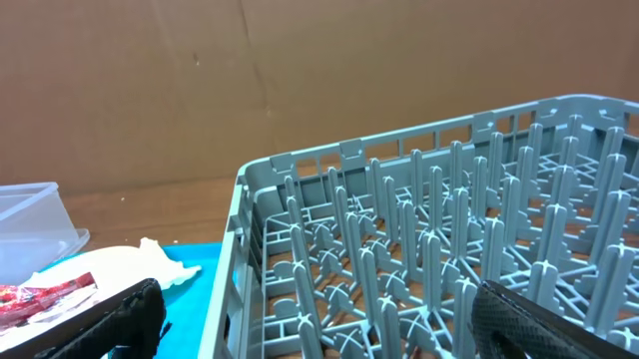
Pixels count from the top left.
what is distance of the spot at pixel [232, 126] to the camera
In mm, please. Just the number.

609

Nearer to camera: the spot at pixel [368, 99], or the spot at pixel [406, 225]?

spot at pixel [406, 225]

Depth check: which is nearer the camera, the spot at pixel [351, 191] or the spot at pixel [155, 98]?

spot at pixel [351, 191]

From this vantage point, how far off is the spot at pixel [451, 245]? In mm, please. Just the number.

331

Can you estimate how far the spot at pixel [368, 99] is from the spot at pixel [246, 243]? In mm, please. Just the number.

357

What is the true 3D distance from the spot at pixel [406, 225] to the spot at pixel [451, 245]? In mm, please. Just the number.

66

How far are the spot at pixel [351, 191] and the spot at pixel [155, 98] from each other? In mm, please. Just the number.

407

